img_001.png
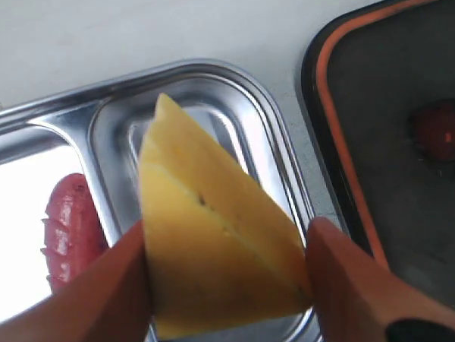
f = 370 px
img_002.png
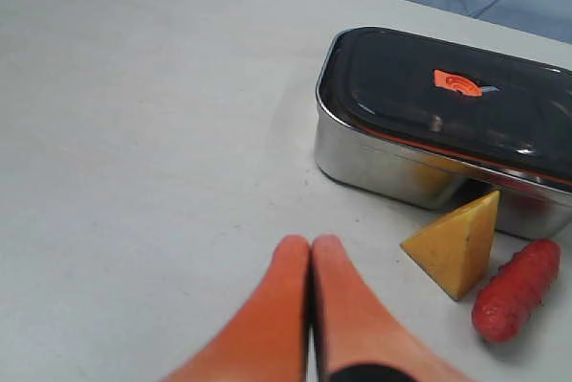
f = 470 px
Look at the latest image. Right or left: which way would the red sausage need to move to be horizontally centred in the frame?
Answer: left
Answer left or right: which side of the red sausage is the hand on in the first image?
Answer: right
